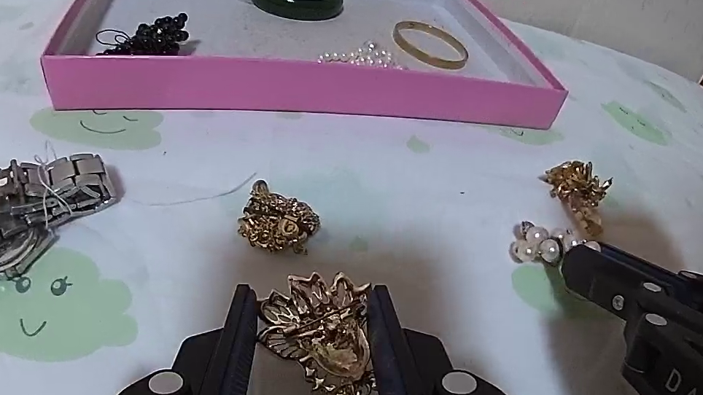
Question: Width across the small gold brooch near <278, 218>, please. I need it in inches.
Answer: About 1.1 in.

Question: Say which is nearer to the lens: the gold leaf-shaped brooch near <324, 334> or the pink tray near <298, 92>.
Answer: Pretty sure it's the gold leaf-shaped brooch.

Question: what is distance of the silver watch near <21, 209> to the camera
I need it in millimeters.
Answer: I'd estimate 136 mm.

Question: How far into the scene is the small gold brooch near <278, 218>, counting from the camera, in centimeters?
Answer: It's about 16.5 cm away.

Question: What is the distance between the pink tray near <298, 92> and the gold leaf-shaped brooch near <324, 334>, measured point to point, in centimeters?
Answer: 12.4 cm

